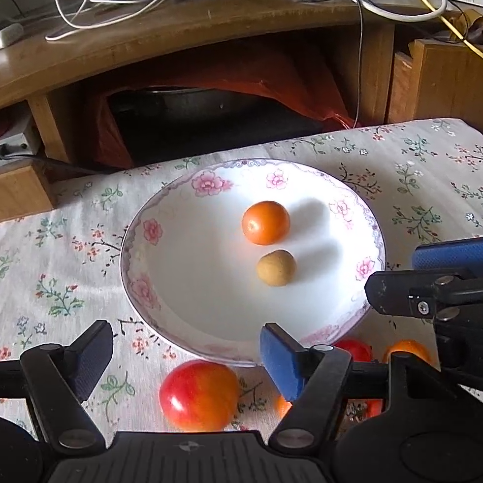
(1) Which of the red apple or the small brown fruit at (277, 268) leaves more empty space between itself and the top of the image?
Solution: The red apple
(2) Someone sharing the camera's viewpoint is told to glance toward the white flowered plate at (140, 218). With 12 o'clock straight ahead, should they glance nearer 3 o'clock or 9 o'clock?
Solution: 9 o'clock
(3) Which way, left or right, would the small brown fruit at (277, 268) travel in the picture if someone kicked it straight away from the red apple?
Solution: Right
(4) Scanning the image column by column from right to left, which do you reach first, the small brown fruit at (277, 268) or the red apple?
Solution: The small brown fruit
